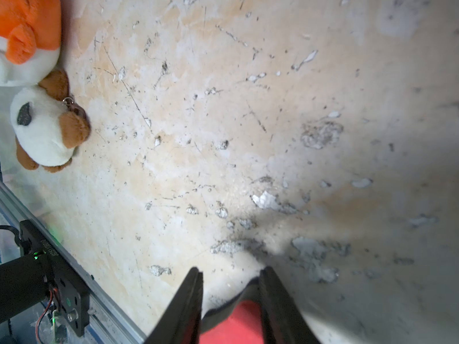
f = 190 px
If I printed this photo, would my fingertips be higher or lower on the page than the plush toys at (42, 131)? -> Lower.
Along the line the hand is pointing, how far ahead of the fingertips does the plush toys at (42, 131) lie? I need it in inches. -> 4.1 inches.
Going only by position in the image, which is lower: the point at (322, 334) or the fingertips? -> The point at (322, 334).
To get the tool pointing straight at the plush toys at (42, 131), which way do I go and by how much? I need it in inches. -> 6.6 inches left, 1.5 inches up.
